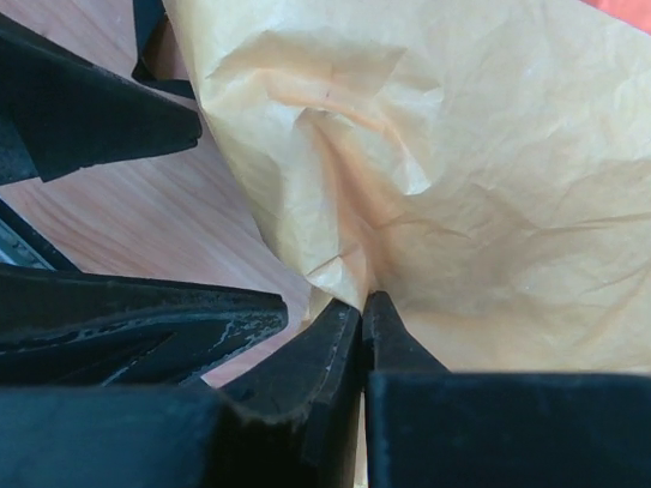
Out of the point at (x=517, y=457) and the point at (x=255, y=361), closest to the camera is the point at (x=517, y=457).
Out of the point at (x=560, y=357) and the point at (x=251, y=97), closest to the camera is the point at (x=251, y=97).
Out of the point at (x=487, y=427) and the point at (x=235, y=210), closest to the camera is the point at (x=487, y=427).
Measured from the camera, the point at (x=144, y=209) is 27 cm away.
A string stretched from the point at (x=517, y=457) to the point at (x=235, y=210) would measure 23 cm.
Measured in 3D, the distance from the point at (x=487, y=427) to the point at (x=144, y=209) is 26 cm.
The Euclidean distance from the point at (x=251, y=97) to the point at (x=255, y=361) measures 17 cm.
